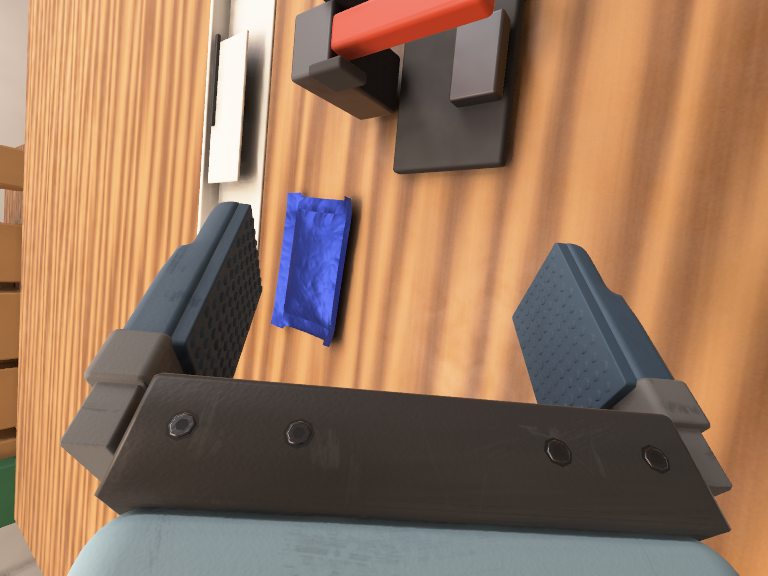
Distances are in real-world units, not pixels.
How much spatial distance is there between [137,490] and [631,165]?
352mm

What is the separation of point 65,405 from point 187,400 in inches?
55.15

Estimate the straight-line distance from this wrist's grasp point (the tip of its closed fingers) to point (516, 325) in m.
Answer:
0.050

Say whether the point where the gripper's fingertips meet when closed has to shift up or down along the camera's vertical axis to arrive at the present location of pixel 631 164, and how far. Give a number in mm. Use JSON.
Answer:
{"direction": "up", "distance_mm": 88}

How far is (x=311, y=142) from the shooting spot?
50.1 centimetres

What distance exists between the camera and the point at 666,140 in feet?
0.922

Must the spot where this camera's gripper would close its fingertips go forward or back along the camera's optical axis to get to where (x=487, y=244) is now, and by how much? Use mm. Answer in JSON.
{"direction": "forward", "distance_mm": 230}

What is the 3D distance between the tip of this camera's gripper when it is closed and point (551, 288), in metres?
0.050

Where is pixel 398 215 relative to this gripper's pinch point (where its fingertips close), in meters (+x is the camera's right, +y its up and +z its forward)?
(0.011, 0.073, 0.289)

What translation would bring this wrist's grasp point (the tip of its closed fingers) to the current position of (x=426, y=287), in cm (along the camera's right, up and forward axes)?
(4.0, -0.6, 26.9)

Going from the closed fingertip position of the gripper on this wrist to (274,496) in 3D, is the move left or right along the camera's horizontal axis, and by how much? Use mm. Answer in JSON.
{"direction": "left", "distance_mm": 21}

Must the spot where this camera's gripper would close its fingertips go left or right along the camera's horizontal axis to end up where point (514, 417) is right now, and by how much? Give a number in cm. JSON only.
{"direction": "right", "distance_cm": 1.8}

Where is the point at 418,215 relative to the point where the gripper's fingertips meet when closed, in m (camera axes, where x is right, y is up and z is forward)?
(0.032, 0.070, 0.274)

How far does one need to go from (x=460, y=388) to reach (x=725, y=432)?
19.7cm

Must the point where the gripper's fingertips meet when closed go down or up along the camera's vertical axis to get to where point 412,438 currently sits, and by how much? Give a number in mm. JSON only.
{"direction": "down", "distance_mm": 32}

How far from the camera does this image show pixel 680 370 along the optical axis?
0.907 ft

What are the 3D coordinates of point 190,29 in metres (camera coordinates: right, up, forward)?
(-0.348, 0.464, 0.683)

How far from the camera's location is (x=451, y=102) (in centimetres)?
35.0

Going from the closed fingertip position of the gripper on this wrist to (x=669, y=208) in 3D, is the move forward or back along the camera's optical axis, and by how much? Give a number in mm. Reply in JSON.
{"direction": "forward", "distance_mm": 149}

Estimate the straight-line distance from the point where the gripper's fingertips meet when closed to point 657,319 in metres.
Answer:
0.253
